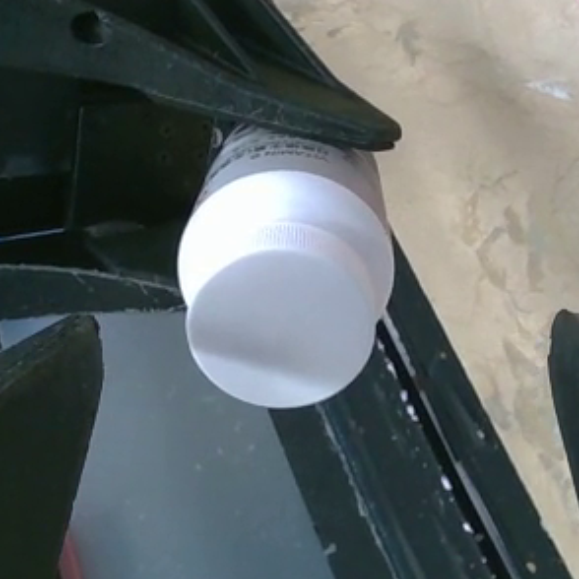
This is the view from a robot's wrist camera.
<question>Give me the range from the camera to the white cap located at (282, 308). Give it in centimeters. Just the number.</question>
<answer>15.7</answer>
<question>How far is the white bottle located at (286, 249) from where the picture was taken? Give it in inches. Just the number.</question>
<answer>6.0</answer>
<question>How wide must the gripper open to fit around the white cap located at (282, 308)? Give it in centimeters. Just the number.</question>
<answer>3.9</answer>
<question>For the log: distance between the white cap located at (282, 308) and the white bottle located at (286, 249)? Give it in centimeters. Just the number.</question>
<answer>1.3</answer>
